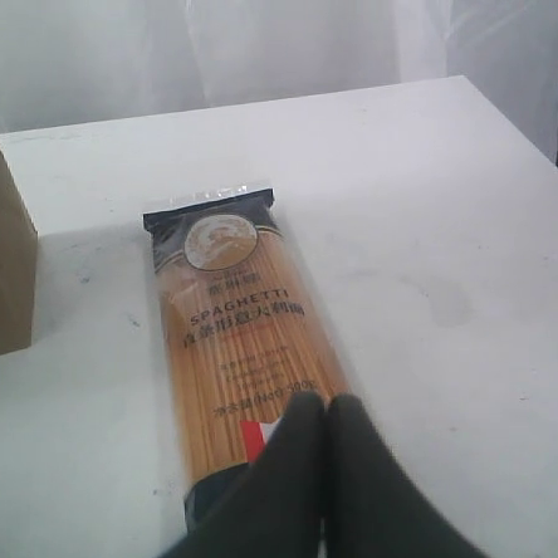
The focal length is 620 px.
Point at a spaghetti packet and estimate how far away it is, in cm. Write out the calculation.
Position in the image: (248, 344)
Endpoints: (169, 367), (330, 344)
Span in the image = sqrt((330 - 169)^2 + (367 - 344)^2) = 163 px
True span: about 9.0 cm
Depth = focal length * true span / span in the image = 620 * 9.0 / 163 = 34.2 cm
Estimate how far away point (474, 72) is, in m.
0.80
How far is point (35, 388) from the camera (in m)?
0.36
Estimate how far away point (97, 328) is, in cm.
40.5
